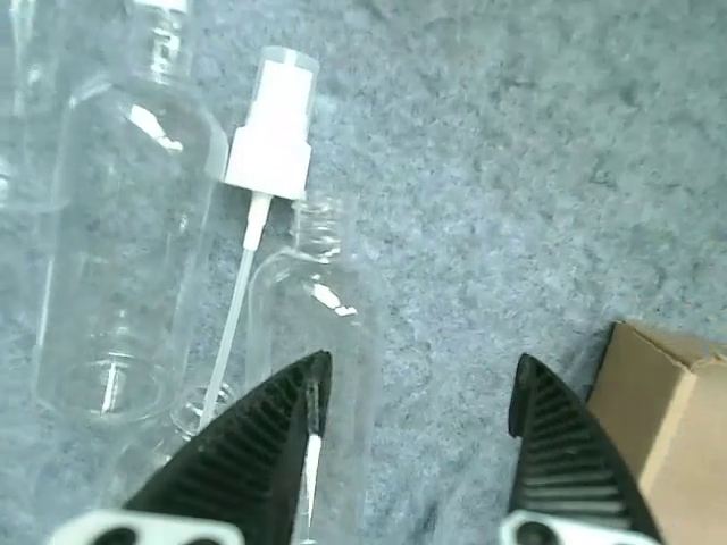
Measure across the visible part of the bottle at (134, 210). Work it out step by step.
True span ~ 4.3 cm
Opposite edges: (69, 201), (206, 222)
Apparent span = sqrt((206 - 69)**2 + (222 - 201)**2) = 139 px
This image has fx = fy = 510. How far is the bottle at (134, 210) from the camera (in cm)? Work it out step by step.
Depth = focal length * true span / apparent span = 510 * 4.3 / 139 = 15.8 cm
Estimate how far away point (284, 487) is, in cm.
8.7
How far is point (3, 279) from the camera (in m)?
0.170
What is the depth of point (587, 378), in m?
0.184
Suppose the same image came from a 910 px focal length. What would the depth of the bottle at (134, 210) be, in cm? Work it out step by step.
Depth = focal length * true span / apparent span = 910 * 4.3 / 139 = 28.2 cm
